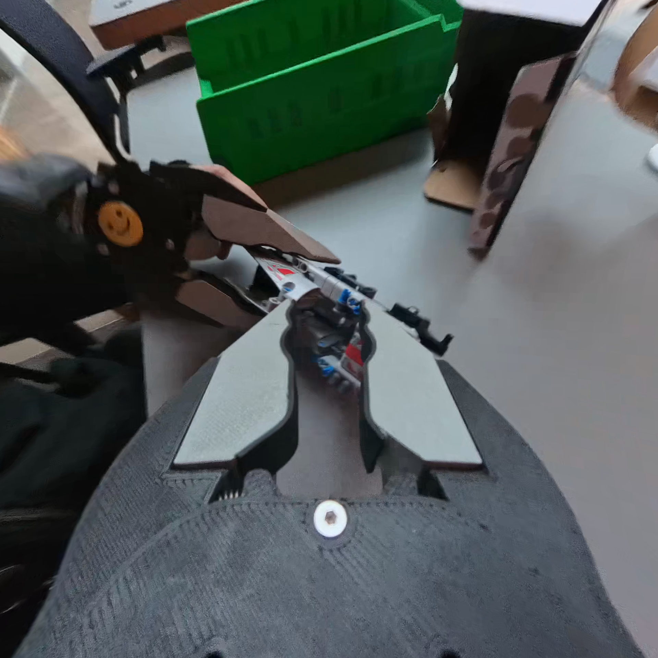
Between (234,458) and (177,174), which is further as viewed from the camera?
(177,174)

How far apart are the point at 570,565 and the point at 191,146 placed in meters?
0.554

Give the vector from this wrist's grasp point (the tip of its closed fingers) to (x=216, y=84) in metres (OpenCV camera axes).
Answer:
(-0.166, -0.347, 0.255)

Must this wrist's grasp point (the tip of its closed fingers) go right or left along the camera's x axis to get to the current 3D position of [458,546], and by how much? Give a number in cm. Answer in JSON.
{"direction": "right", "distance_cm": 2.2}

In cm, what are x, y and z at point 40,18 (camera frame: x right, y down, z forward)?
(-86.1, -92.7, 82.3)

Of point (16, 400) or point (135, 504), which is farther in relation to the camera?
point (16, 400)

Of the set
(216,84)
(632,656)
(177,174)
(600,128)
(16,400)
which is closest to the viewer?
(632,656)

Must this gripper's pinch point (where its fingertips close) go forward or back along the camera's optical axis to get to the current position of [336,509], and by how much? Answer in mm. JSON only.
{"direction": "back", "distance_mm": 101}

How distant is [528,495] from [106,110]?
1.397 meters

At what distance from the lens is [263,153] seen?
0.323 m

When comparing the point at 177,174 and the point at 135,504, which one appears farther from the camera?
the point at 177,174

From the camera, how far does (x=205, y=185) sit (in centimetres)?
17.6

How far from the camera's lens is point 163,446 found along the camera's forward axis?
6.6cm

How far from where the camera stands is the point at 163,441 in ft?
0.219

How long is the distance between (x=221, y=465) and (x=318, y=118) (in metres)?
0.359

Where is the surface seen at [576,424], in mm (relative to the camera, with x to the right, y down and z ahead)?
(171, 66, 190)

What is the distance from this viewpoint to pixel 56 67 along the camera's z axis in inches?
29.83

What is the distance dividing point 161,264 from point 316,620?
0.687ft

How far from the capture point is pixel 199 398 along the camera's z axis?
79 millimetres

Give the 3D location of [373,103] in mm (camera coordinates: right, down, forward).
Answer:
(50, -253, 310)

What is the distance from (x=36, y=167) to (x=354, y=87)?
11.39 inches

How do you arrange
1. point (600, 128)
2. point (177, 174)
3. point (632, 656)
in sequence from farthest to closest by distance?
point (600, 128) → point (177, 174) → point (632, 656)

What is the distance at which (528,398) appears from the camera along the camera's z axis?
0.202 m

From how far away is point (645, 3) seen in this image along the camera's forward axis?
42.5cm

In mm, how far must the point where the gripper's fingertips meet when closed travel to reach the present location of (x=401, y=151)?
298

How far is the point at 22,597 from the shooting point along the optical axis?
197mm

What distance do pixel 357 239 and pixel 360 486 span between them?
9.01 inches
